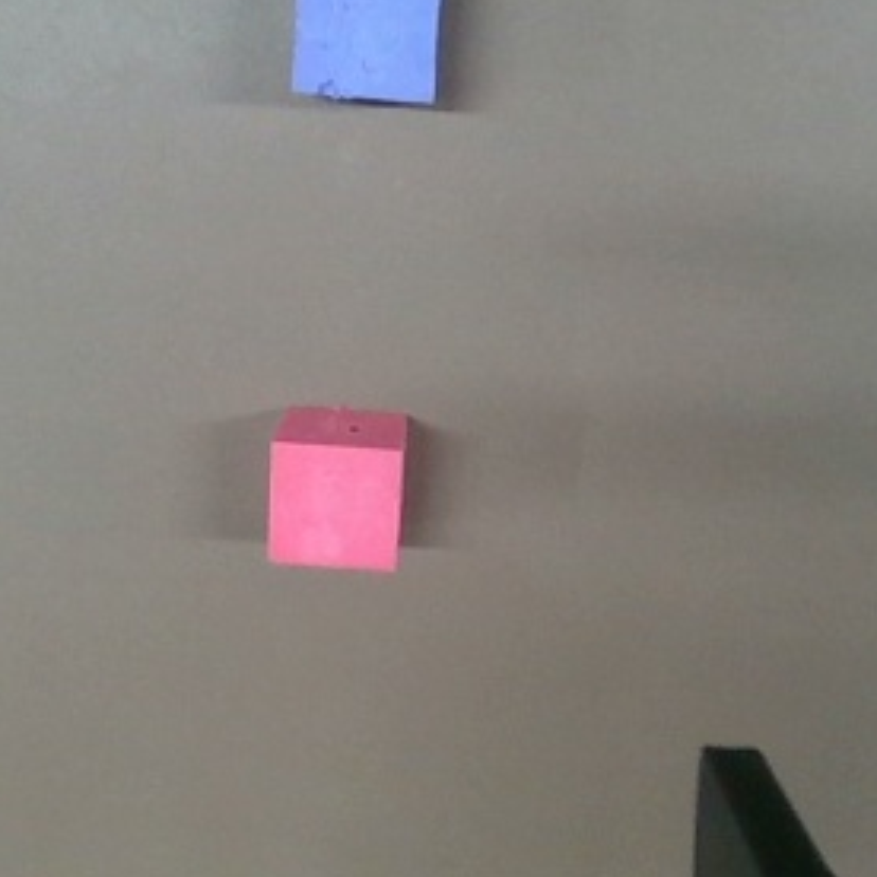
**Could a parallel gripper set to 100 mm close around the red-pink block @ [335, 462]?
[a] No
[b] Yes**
b

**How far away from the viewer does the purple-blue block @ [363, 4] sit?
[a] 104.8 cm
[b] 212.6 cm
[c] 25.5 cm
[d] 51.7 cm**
d

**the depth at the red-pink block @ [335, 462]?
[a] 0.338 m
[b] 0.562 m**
b

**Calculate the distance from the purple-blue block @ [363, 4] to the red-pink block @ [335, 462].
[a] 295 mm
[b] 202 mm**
b

